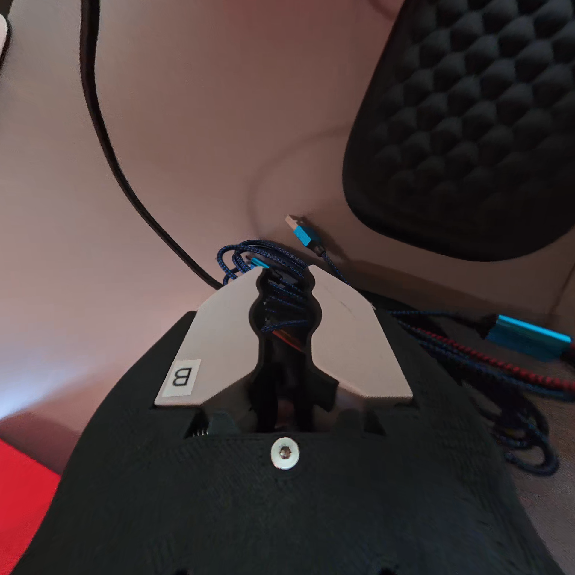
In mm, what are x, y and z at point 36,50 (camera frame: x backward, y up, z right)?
(-254, 250, -264)

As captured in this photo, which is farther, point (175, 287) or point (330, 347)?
point (175, 287)

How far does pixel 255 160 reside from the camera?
18.0cm

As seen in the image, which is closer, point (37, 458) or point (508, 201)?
point (508, 201)

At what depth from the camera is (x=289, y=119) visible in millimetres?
174

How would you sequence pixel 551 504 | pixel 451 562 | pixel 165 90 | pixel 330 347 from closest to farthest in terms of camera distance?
pixel 451 562, pixel 330 347, pixel 551 504, pixel 165 90

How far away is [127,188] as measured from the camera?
205mm

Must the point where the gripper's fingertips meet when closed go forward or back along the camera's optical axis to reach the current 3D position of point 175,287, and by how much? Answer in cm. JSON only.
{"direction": "forward", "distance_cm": 4.9}

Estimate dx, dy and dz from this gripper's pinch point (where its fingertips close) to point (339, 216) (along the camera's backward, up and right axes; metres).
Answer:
(-0.017, 0.038, 0.036)

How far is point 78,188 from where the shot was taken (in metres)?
0.227

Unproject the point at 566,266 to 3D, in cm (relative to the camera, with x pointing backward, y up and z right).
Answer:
(-12.7, 1.1, 14.7)

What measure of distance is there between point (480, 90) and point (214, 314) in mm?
174

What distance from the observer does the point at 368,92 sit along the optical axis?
0.145 meters

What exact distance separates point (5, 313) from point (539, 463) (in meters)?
0.436

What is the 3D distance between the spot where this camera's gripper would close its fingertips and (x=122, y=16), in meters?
0.297

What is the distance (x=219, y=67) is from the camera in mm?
193

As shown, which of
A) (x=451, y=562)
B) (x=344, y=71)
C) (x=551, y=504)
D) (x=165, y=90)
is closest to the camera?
(x=451, y=562)

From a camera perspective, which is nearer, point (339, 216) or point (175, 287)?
point (339, 216)

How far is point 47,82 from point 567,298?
46.5cm

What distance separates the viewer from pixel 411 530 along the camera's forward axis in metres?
0.040

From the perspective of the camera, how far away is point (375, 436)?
0.052 m

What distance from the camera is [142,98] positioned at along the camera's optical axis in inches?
8.36

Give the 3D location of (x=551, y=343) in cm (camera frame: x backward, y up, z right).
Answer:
(-11.0, -2.6, 12.0)

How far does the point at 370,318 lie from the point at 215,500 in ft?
0.228

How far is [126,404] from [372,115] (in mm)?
178

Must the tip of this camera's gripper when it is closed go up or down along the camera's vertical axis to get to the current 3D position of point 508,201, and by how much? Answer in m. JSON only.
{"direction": "up", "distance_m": 0.034}

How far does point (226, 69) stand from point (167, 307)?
19.4 centimetres
